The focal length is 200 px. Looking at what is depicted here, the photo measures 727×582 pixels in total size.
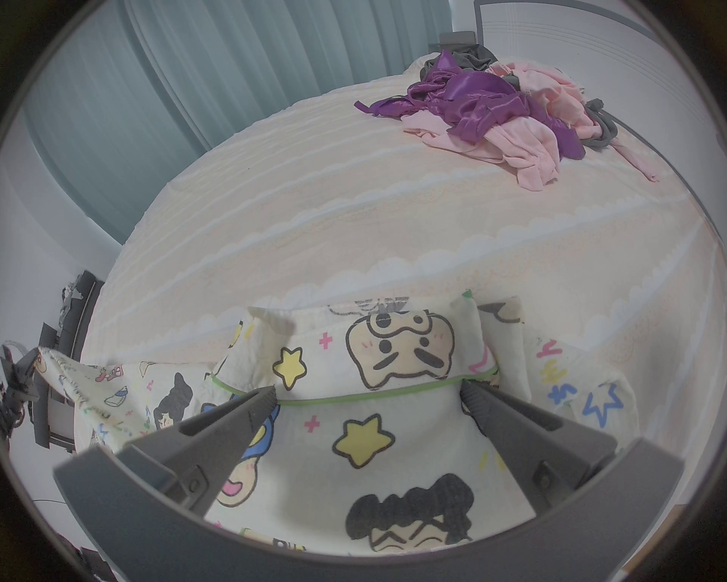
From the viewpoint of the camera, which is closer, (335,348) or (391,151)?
(335,348)

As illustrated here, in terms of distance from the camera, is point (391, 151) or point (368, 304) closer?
point (368, 304)

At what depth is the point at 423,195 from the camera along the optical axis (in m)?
0.139

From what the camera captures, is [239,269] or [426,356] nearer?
[426,356]

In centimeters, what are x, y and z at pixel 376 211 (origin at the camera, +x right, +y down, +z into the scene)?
(1.0, -5.9, 14.0)

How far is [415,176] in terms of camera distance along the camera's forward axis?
15.4 centimetres

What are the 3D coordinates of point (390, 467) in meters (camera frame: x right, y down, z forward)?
(0.011, 0.071, 0.062)

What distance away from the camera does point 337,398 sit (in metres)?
0.079

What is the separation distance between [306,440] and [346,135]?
33.9cm

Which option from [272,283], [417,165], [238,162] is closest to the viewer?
[272,283]

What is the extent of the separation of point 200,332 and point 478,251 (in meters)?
0.206

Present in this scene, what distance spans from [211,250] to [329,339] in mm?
180

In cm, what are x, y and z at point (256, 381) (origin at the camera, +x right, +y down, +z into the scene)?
(-5.2, 4.5, 8.4)

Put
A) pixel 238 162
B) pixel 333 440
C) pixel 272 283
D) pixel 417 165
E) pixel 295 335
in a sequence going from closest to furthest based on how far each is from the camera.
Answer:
1. pixel 333 440
2. pixel 295 335
3. pixel 272 283
4. pixel 417 165
5. pixel 238 162

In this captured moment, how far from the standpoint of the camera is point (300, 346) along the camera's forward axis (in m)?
0.095

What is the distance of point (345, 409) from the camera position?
0.077 meters

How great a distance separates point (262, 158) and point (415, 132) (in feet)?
0.862

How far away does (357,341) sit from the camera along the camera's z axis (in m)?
0.089

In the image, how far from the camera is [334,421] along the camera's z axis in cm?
7.5

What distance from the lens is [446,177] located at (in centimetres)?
14.6

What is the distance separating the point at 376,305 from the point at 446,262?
4.8 cm

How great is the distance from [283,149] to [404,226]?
0.300 m

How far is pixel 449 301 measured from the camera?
9.4cm
